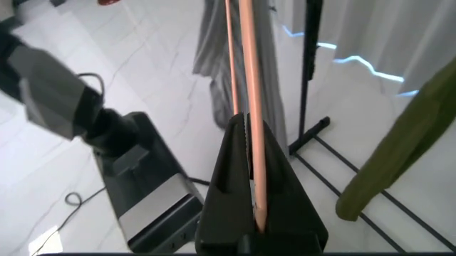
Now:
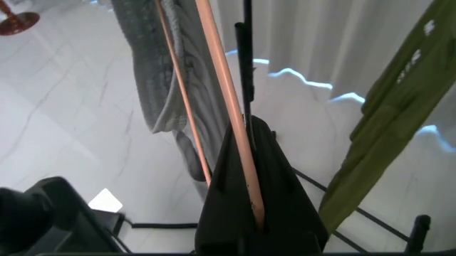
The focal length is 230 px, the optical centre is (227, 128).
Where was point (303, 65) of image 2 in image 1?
[374, 54]
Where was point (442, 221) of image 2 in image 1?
out of view
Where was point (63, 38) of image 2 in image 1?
[146, 9]
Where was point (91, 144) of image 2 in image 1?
[159, 104]
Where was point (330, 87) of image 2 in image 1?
[402, 80]
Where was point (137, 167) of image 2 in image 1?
[194, 130]
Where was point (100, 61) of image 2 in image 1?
[174, 33]
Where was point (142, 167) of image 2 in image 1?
[198, 130]
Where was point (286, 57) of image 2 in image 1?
[356, 45]
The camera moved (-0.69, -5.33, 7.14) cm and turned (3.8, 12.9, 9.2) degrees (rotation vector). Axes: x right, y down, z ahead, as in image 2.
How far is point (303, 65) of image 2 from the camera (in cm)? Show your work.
Match in image 1: (374, 54)
Lens distortion: small
Corrected for the turn = (374, 54) rotated by (-3.8, -12.9, -9.2) degrees = (297, 61)
Parallax in x = 297 - 303 = -6 px, too small to triangulate
Depth ~ 136.9 cm
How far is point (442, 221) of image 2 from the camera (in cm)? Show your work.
Match in image 1: out of view, so can't triangulate
Depth ~ 91.6 cm
